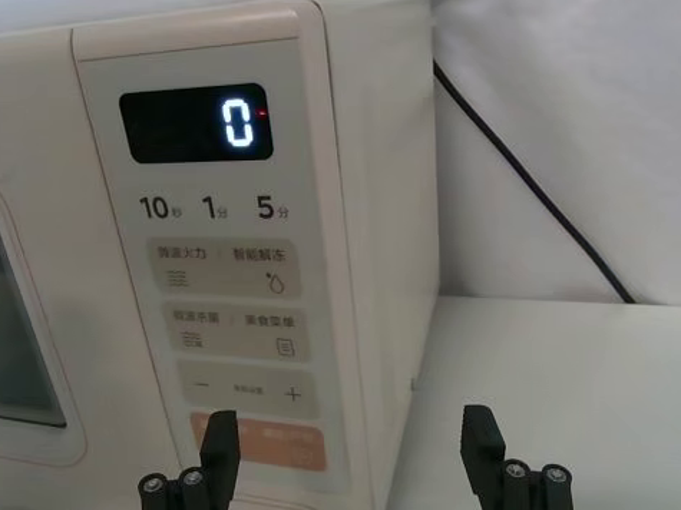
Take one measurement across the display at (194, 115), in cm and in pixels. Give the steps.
Real size ≈ 2.3 cm
Edge pixels: (193, 89), (198, 160)
Apparent size = sqrt((198 - 193)^2 + (160 - 89)^2) = 71 px
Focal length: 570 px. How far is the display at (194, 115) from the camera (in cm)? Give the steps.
Distance from the camera = focal length * real size / apparent size = 570 * 2.3 / 71 = 18.5 cm
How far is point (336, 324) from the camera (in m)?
0.199
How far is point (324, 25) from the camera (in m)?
0.171
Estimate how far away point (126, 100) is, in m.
0.185
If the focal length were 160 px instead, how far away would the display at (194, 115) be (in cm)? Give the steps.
Distance from the camera = focal length * real size / apparent size = 160 * 2.3 / 71 = 5.2 cm
